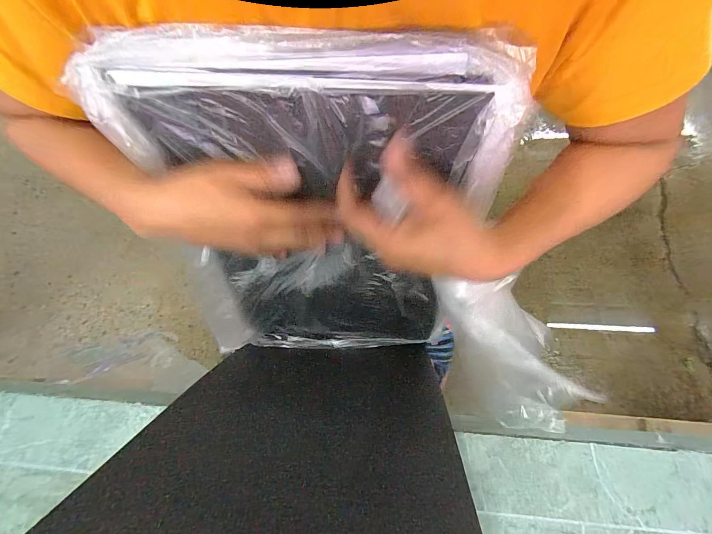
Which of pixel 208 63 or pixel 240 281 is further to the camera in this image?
pixel 240 281

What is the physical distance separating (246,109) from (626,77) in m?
0.254

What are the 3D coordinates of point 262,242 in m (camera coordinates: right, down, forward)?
(-0.081, -0.021, 0.273)

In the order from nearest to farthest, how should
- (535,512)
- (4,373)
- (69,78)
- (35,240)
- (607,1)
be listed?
(607,1) → (69,78) → (535,512) → (4,373) → (35,240)

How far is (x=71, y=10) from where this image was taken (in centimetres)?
19.9

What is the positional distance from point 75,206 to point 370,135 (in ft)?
5.537

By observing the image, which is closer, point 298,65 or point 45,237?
point 298,65

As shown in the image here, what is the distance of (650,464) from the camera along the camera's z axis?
288 mm

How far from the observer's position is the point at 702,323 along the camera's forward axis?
4.034 feet

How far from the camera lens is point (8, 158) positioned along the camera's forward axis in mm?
1256

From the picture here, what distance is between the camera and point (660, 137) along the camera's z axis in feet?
0.854

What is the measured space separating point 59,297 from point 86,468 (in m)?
1.239

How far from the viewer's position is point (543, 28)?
0.182m

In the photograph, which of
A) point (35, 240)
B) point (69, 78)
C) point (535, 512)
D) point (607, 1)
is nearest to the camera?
point (607, 1)

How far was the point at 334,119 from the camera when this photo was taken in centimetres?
21.1

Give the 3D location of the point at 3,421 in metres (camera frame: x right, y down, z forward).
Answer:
(-0.355, 0.156, 0.320)

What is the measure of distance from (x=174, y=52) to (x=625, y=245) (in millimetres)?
1727

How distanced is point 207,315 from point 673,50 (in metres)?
1.313

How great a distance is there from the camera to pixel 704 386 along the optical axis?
1.058m

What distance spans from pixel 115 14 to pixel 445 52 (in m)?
0.207

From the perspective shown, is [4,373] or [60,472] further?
[4,373]

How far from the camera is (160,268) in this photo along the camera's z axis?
1.239m

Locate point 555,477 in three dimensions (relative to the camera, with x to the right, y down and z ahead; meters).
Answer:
(0.181, 0.192, 0.288)
